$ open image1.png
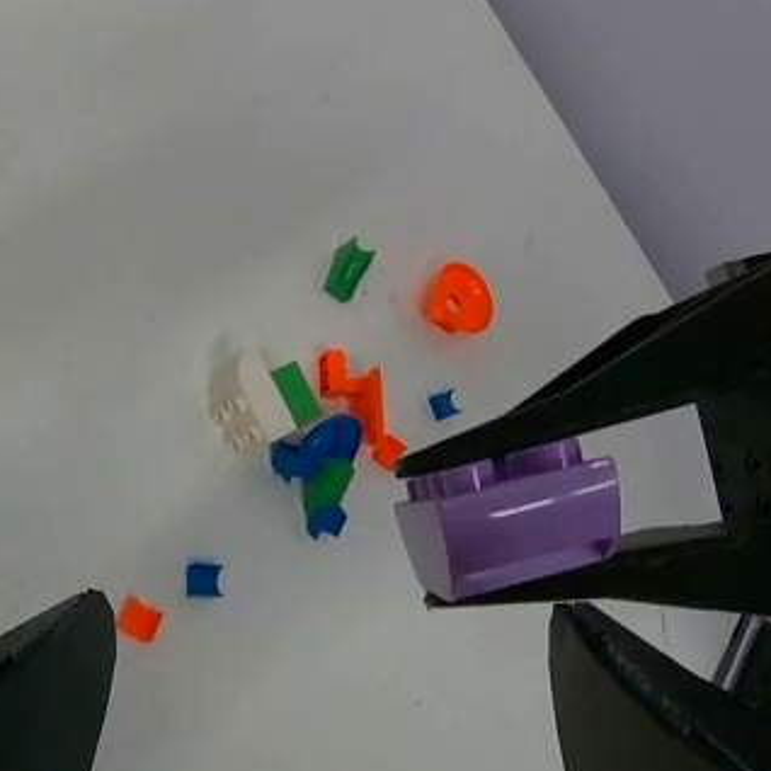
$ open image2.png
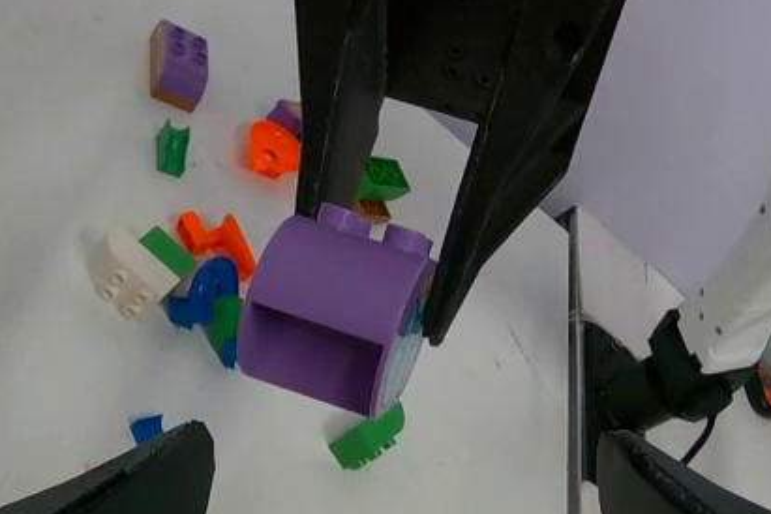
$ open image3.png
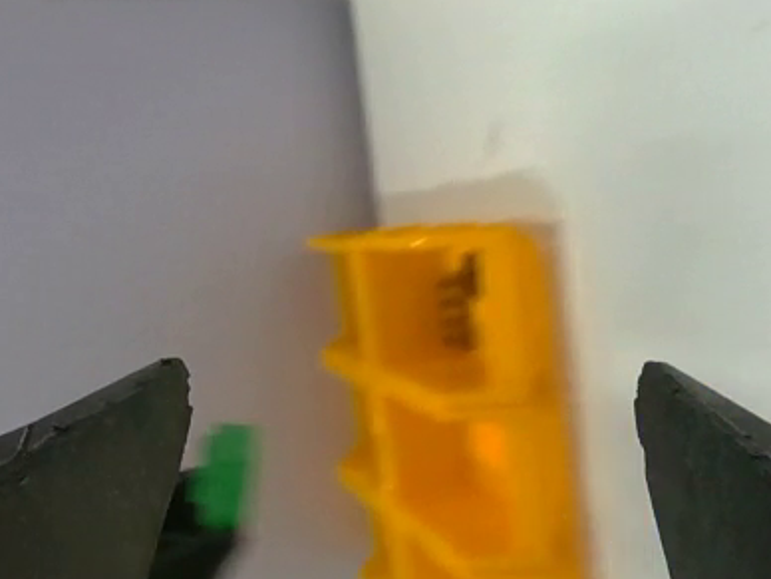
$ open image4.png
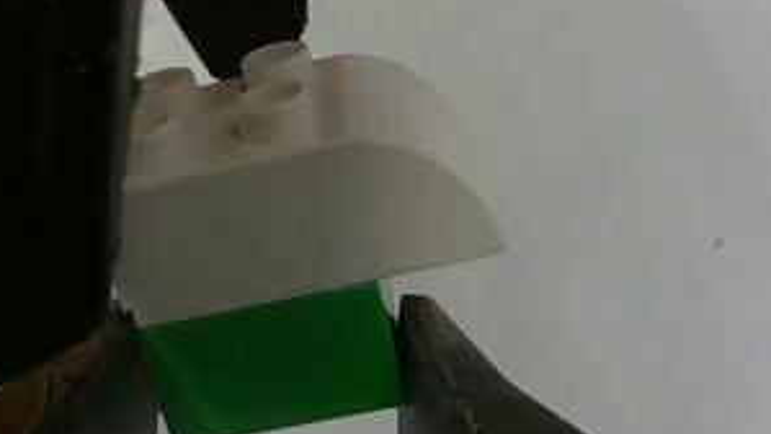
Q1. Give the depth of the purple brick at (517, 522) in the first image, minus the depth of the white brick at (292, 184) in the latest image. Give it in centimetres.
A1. 4.7 cm

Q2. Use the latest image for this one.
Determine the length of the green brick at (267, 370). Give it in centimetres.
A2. around 3.1 cm

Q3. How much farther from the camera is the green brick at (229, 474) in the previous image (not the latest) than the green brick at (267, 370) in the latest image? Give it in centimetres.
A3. 23.5 cm

